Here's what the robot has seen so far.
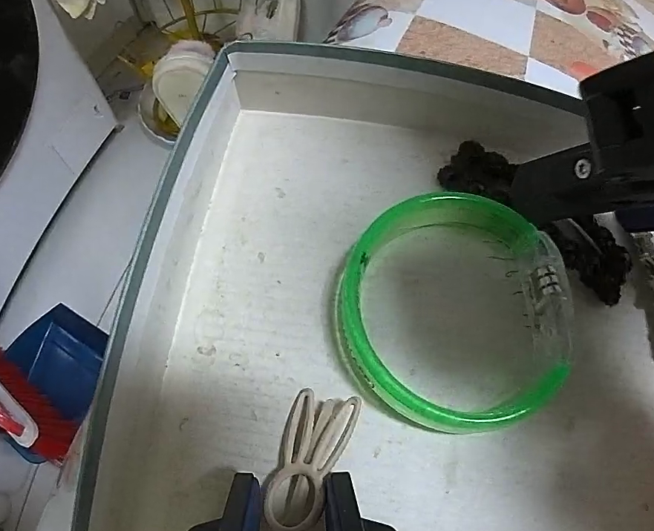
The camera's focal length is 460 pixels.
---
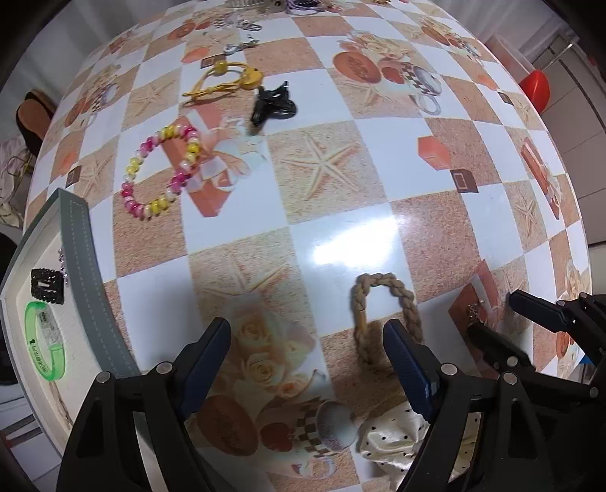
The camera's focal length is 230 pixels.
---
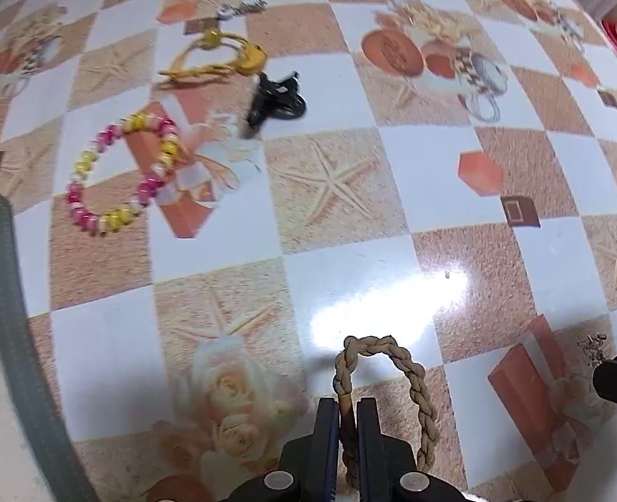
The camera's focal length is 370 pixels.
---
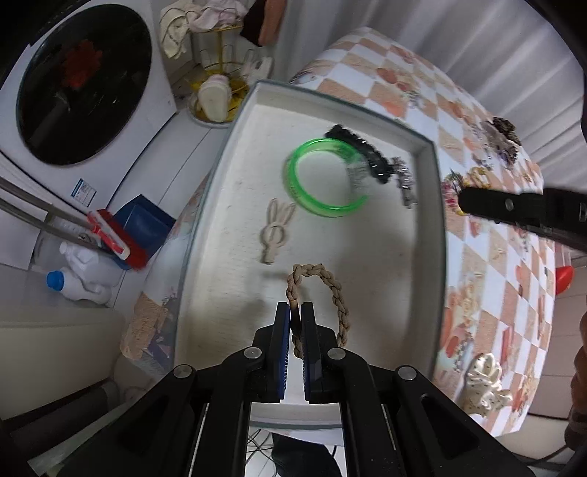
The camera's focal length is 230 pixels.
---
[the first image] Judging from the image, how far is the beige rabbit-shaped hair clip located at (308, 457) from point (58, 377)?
Approx. 742 mm
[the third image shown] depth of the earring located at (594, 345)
Approx. 160 mm
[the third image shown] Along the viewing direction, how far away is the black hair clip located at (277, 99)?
Approx. 187 mm
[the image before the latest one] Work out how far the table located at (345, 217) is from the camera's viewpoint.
Approx. 175 mm
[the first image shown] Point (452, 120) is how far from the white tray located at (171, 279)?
Approx. 121 mm
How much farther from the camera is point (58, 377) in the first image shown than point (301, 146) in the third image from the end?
547 mm
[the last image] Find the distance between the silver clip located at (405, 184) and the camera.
Approx. 216 mm
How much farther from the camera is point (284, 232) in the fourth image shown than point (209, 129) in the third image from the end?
43 mm
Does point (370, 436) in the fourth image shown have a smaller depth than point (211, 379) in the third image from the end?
Yes
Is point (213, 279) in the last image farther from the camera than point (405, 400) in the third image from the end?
Yes
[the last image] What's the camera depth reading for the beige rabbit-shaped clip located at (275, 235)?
Approx. 179 mm
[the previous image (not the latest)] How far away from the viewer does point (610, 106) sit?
Approx. 228 mm
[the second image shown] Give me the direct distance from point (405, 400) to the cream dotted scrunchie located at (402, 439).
Approx. 27 mm
